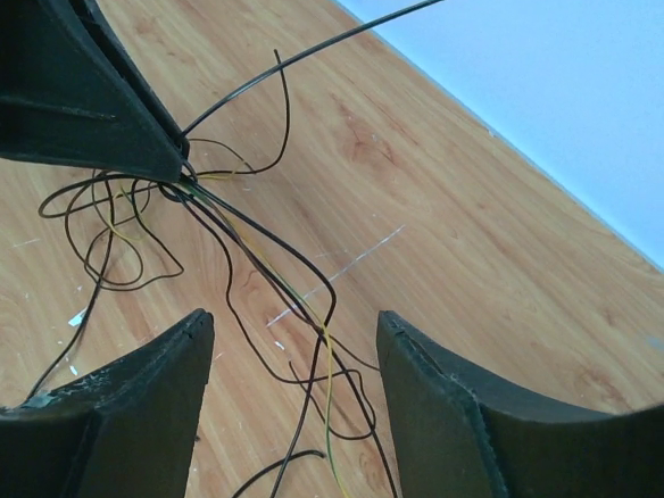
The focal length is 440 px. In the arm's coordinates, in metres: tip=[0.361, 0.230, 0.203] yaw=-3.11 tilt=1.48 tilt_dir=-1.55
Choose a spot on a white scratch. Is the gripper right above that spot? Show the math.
White scratch: at (399, 230)
Spot straight below the gripper: (260, 448)
Error right in the picture ≈ 0.121 m
Error up in the picture ≈ 0.198 m
Picture right, in the arm's axes = (cos(yaw), sin(yaw)) = (cos(-3.11), sin(-3.11)) = (-1.000, -0.032)
Picture up, in the arm's axes = (-sin(yaw), cos(yaw)) = (0.032, -1.000)
Move = error right × picture right + error up × picture up = 0.121 × (-1.000, -0.032) + 0.198 × (0.032, -1.000) = (-0.115, -0.202) m
Target = tip + move = (0.361, 0.230) + (-0.115, -0.202) = (0.246, 0.028) m
Distance to move = √((-0.115)² + (-0.202)²) = 0.232 m
Lined up (within 0.02 m)? 0.232 ≥ 0.02, so no
